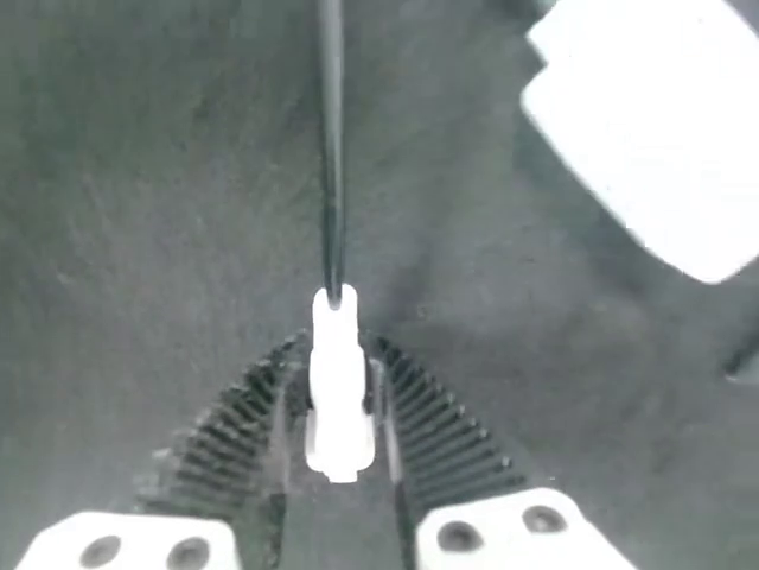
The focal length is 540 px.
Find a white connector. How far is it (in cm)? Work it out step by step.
Pixel: (338, 424)
Edges: (339, 306), (339, 482)
Size in the image = 482 - 306 = 176 px
Real size ≈ 3.9 cm
Depth = focal length × real size / size in the image = 540 × 3.9 / 176 = 12.0 cm
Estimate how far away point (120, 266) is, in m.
0.126
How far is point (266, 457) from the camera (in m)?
0.090
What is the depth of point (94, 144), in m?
0.115
